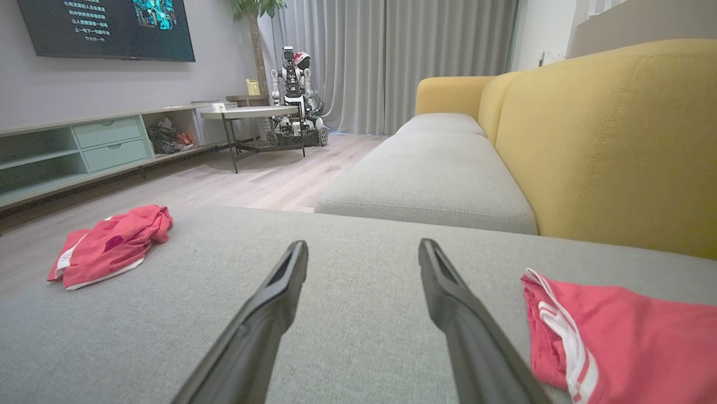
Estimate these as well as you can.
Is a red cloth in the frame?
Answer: Yes.
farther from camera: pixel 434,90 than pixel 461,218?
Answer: Yes.
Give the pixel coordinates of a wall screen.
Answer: 106,28
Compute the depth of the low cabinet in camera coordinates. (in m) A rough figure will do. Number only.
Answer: 1.6
